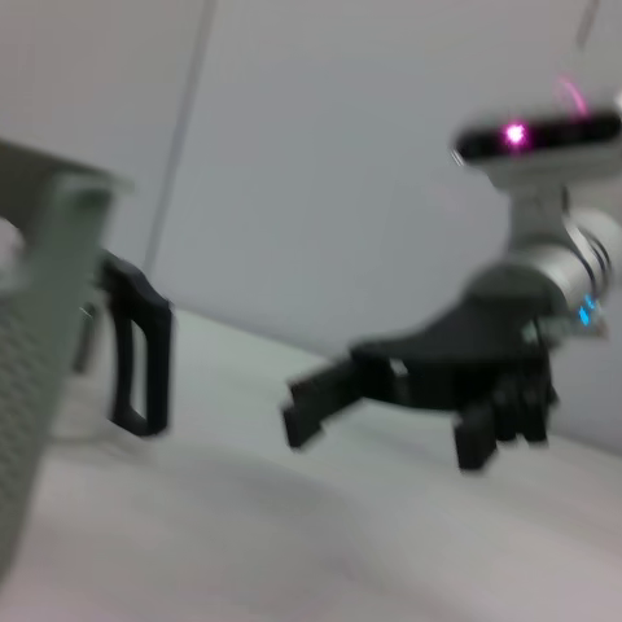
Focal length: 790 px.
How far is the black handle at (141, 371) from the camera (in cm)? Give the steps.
Physical span ≈ 11.0 cm
Edges: (133, 266), (146, 436)
Span in pixels = sqrt((146 - 133)^2 + (436 - 266)^2) = 170 px
Depth = focal length * physical span / span in pixels = 790 * 11.0 / 170 = 51.1 cm
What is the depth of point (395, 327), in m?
0.876
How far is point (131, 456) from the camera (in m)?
0.528
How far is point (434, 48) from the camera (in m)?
0.817
